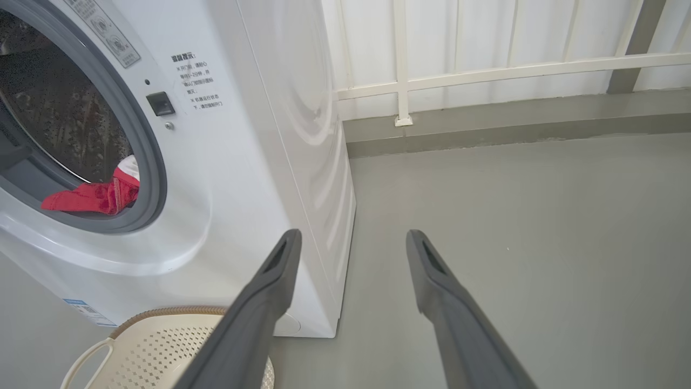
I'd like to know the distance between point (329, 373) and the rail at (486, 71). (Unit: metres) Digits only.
1.173
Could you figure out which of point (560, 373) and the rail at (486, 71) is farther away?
rail at (486, 71)
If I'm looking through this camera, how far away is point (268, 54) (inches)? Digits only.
11.4
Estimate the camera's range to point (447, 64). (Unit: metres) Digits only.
1.051
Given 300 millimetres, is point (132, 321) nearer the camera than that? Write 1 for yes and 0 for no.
0
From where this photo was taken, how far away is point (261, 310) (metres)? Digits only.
0.073
